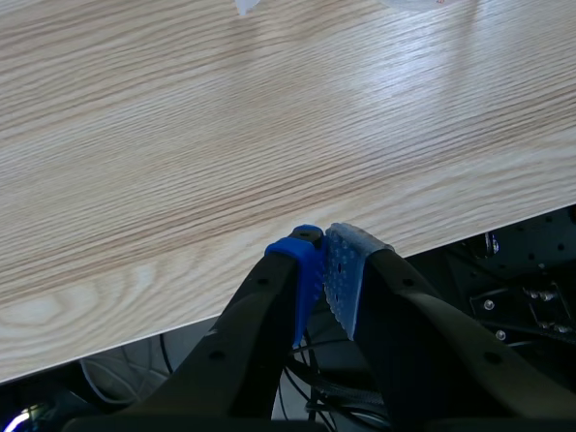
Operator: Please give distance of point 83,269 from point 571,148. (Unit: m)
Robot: About 0.243 metres
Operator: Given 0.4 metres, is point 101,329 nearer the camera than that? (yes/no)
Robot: Yes
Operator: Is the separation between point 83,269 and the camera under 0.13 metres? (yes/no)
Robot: No
